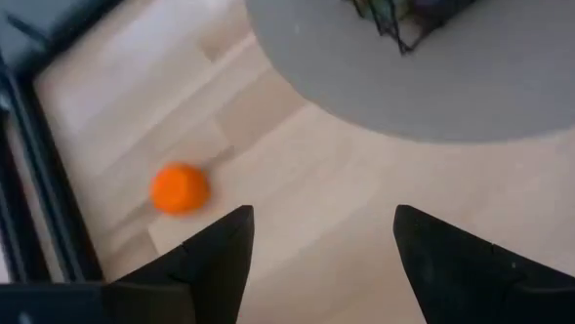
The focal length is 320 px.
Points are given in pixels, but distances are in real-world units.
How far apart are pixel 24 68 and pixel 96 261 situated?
0.241 metres

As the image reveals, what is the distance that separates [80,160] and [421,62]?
1.026ft

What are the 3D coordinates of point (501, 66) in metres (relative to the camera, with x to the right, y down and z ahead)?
(0.154, -0.069, 0.225)

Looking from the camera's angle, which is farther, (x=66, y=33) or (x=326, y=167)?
(x=66, y=33)

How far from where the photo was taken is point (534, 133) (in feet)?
0.681

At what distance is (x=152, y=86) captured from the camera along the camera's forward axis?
1.006 feet

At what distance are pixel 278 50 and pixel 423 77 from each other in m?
0.122

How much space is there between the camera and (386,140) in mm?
232

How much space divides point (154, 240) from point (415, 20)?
0.905 feet

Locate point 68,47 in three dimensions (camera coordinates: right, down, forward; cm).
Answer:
(-24.4, -12.8, 35.5)

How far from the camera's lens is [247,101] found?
27.2cm

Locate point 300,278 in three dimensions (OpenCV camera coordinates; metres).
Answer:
(0.009, 0.082, 0.221)

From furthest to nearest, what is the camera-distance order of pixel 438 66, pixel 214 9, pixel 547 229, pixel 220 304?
pixel 214 9 > pixel 438 66 > pixel 547 229 > pixel 220 304

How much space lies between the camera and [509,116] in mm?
215

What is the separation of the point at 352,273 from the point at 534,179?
134 mm

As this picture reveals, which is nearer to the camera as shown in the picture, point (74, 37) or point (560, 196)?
point (560, 196)

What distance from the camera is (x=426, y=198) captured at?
8.45 inches

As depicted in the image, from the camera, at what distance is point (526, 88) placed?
217mm

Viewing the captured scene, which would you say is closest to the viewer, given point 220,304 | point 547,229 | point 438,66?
point 220,304

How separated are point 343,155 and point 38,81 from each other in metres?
0.345

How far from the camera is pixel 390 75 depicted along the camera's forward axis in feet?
0.804

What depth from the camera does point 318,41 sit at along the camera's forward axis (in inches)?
10.62
